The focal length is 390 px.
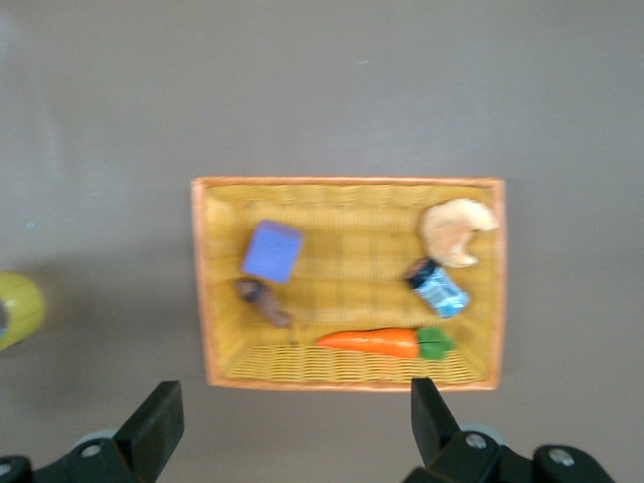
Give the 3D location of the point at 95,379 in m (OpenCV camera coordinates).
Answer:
(-0.360, 0.215, 0.606)

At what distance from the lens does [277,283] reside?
0.574 metres

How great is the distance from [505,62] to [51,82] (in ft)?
2.100

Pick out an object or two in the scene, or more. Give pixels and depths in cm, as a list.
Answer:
- tape [15,309]: 54.9 cm

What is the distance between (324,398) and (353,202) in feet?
1.000

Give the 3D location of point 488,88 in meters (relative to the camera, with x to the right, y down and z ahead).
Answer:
(0.228, -0.215, 0.537)

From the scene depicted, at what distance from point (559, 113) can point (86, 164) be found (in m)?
0.681

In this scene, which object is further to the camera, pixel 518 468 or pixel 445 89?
pixel 445 89

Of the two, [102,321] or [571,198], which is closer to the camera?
[571,198]

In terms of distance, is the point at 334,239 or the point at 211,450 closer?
the point at 334,239

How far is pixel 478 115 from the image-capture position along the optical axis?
54.2 centimetres

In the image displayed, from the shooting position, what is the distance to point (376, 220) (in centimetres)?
55.9

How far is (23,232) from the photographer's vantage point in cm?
58.0

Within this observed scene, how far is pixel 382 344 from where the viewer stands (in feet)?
1.826

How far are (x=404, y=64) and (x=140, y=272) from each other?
0.486m

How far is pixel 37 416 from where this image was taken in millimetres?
615

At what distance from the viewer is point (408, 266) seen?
566 millimetres

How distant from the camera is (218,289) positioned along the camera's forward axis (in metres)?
0.529
